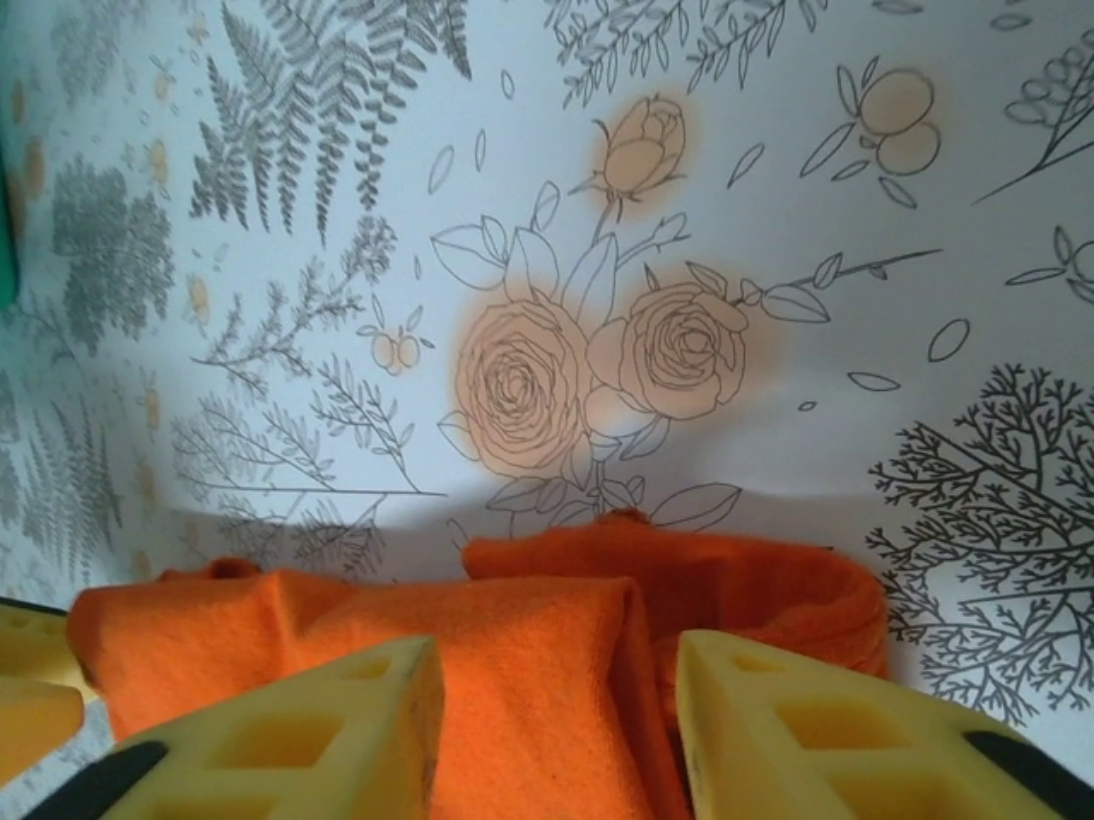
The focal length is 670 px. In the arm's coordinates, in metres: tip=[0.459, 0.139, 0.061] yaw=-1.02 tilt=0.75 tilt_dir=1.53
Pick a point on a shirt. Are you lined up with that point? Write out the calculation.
Shirt: pixel (513, 667)
Going straight down, the gripper lands at: (648, 613)
Gap right in the picture ≈ -0.023 m
Gap up in the picture ≈ -0.012 m
Picture right, in the arm's axes = (cos(yaw), sin(yaw)) = (cos(-1.02), sin(-1.02)) = (0.523, -0.852)
Picture up, in the arm's axes = (-sin(yaw), cos(yaw)) = (0.852, 0.523)
Move = gap right × picture right + gap up × picture up = -0.023 × (0.523, -0.852) + (-0.012) × (0.852, 0.523) = (-0.022, 0.013) m
Target = tip + move = (0.459, 0.139) + (-0.022, 0.013) = (0.437, 0.152) m
Distance to move = √((-0.022)² + 0.013²) = 0.026 m
Lined up (within 0.02 m)? 0.026 ≥ 0.02, so no
